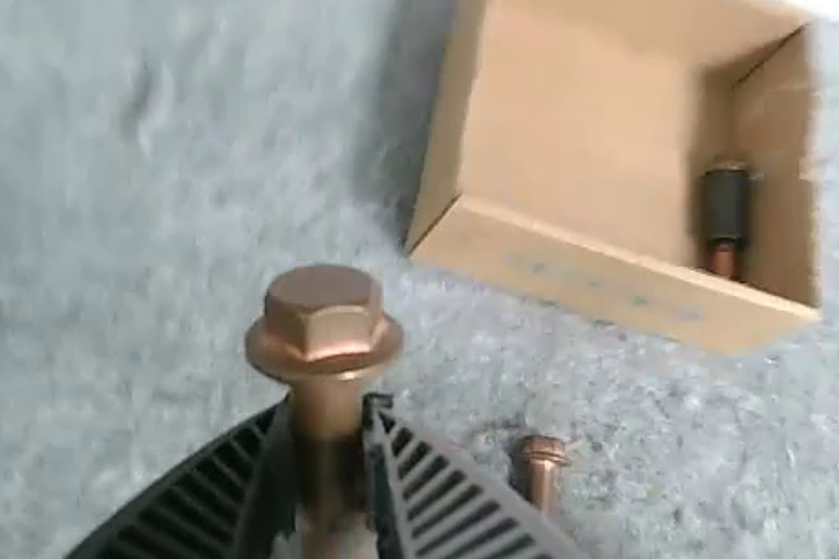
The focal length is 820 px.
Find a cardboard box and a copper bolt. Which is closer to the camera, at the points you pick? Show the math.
Cardboard box: pixel (613, 68), depth ~ 38.4 cm
Copper bolt: pixel (543, 452), depth ~ 30.7 cm
Comparison: 30.7 < 38.4
Closer to the camera: copper bolt
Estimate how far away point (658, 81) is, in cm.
38.7
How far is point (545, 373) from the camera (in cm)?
32.2
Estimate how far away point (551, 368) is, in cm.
32.3
